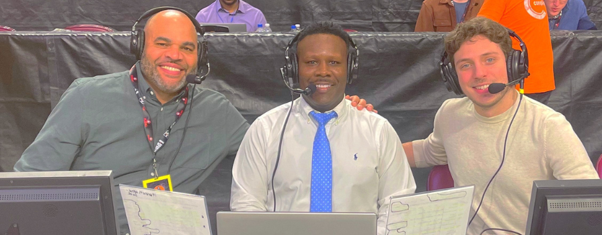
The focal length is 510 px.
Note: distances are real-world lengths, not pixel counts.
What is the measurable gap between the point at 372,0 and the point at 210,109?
141 inches

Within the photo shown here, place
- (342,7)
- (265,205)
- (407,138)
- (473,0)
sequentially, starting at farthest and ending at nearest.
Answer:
(342,7), (473,0), (407,138), (265,205)

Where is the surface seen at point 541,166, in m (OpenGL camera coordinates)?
(0.87, -0.18, -1.84)

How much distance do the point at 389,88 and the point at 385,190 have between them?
1120 millimetres

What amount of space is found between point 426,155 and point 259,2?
3.63m

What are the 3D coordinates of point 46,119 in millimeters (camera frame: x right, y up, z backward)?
(-1407, -9, -2805)

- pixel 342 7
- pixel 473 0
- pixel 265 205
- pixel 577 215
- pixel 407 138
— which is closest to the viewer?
pixel 577 215

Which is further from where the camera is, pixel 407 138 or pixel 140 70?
pixel 407 138

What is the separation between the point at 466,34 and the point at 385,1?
3.59m

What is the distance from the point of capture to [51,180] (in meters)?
1.25

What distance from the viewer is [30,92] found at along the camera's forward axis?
9.09 feet

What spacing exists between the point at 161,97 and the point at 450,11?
128 inches

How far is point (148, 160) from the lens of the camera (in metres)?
2.09

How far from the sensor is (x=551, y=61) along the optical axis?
2805 mm

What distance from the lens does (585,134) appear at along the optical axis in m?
2.94

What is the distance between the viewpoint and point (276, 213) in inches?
45.3

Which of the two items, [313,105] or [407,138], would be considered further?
[407,138]

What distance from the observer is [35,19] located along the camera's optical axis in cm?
534

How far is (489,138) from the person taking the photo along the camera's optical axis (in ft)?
6.35

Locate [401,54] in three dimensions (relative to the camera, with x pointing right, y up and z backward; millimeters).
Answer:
(559, 351, -2836)

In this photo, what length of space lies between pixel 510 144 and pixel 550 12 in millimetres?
2621

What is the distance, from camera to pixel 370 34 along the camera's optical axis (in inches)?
111

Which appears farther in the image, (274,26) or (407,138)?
(274,26)
